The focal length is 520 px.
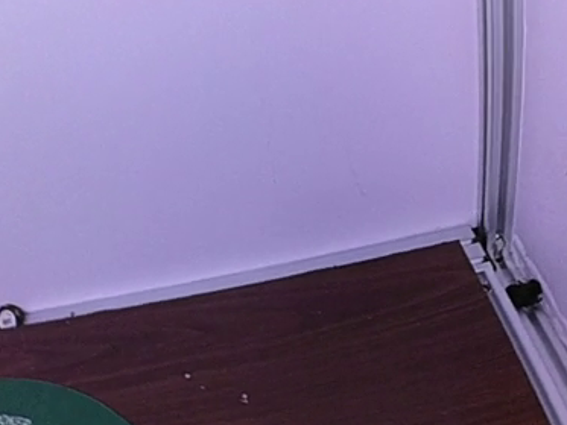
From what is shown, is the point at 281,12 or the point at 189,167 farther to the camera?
the point at 189,167

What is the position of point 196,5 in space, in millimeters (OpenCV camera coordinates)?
(-70, -160, 376)

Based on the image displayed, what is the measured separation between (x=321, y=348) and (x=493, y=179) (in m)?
0.230

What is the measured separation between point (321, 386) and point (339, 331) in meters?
0.057

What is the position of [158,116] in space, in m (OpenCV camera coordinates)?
(-0.107, -0.082, 0.428)

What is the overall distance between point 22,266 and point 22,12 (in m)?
0.271

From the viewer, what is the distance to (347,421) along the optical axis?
359mm

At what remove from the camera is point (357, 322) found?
1.427 ft

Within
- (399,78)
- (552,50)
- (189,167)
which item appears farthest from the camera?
(189,167)

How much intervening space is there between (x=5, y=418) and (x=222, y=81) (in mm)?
365

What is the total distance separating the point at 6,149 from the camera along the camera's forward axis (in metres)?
0.432

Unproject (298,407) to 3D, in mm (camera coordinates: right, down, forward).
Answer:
(9, 150, 378)

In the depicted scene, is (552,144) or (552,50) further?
(552,144)

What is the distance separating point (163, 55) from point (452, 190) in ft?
0.988

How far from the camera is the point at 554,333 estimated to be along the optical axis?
15.89 inches

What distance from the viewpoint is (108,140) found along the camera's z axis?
1.434 ft

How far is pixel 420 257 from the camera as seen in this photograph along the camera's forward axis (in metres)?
0.482

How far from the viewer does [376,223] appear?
1.670 ft

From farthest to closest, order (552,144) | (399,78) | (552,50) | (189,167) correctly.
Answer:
(189,167), (399,78), (552,144), (552,50)

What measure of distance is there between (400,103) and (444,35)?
0.237ft

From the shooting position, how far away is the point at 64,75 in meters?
0.398

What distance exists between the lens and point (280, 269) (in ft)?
1.678

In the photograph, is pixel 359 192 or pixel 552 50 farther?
pixel 359 192
